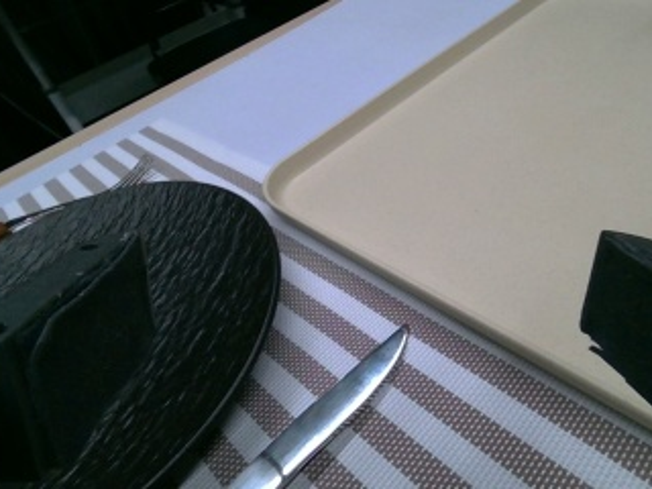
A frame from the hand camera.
Operator: Tell me the distance from the viewpoint to the spot at (583, 249).
Robot: Roughly 19.3cm.
Operator: What's the camera's distance to the spot at (600, 111)?
Robot: Maybe 26.6cm.
Operator: The spot at (337, 113) — depth?
Robot: Estimated at 34.2cm.
Operator: Give the depth of the spot at (377, 284) relative to the camera.
Robot: I'd say 20.8cm.
Operator: distance from camera to the spot at (479, 188)?
Robot: Depth: 23.8cm.
Operator: What's the distance to the spot at (172, 306) from the camera position?
Robot: The spot at (172, 306) sits about 21.6cm away.
Operator: What's the distance from my viewpoint to the spot at (402, 135)?
Robot: Its depth is about 29.3cm.
